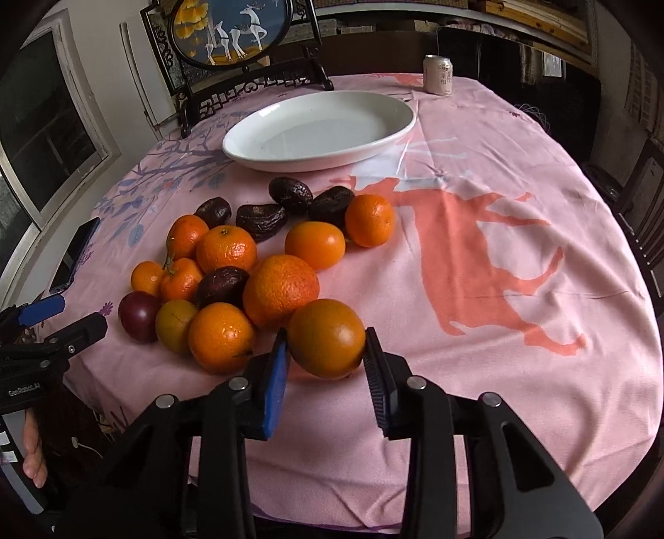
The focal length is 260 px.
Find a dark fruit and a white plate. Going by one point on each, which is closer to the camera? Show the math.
Dark fruit: at (291, 193), depth ≈ 19.6 cm
White plate: at (323, 129), depth ≈ 31.8 cm
Depths: 19.6 < 31.8
Answer: dark fruit
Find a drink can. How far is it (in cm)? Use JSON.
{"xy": [436, 68], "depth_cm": 36.4}
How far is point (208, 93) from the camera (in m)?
0.483
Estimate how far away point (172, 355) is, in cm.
14.5
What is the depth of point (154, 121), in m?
1.076
